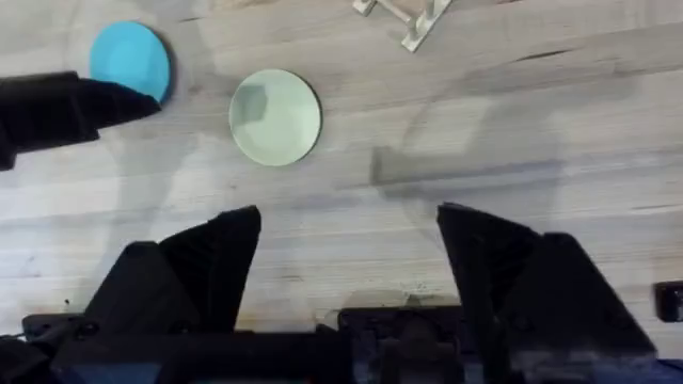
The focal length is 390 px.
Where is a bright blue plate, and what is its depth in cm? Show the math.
Position in the image: (129, 58)
Edges: (92, 41), (175, 73)
Size in the image = √((175 - 92)² + (73 - 41)²) = 89 px
True size ≈ 11.7 cm
Depth = focal length × true size / size in the image = 390 × 11.7 / 89 = 51.3 cm
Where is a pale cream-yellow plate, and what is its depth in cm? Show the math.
Position in the image: (275, 115)
Edges: (275, 68), (275, 165)
Size in the image = 165 - 68 = 97 px
True size ≈ 11.6 cm
Depth = focal length × true size / size in the image = 390 × 11.6 / 97 = 46.6 cm
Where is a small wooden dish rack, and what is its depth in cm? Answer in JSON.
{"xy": [411, 20], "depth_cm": 42.0}
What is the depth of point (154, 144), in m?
0.512
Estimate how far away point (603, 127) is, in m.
0.405
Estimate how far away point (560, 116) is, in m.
0.411
